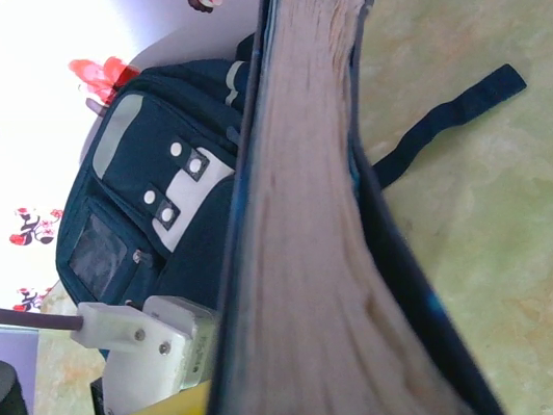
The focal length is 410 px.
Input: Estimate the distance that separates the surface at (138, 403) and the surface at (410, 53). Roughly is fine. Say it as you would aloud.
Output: thirty-three centimetres
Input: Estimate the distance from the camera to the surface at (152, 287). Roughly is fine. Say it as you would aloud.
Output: forty-two centimetres
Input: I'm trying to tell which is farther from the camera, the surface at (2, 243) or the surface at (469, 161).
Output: the surface at (2, 243)
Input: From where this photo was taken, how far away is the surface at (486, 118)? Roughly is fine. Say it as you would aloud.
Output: twenty-nine centimetres
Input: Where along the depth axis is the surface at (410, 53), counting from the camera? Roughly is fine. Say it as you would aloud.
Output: thirty-five centimetres
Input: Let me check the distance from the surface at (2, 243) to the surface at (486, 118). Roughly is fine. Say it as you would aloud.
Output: seventy-two centimetres
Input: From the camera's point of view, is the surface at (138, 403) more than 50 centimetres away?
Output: no
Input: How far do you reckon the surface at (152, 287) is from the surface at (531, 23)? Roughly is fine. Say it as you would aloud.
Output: forty centimetres
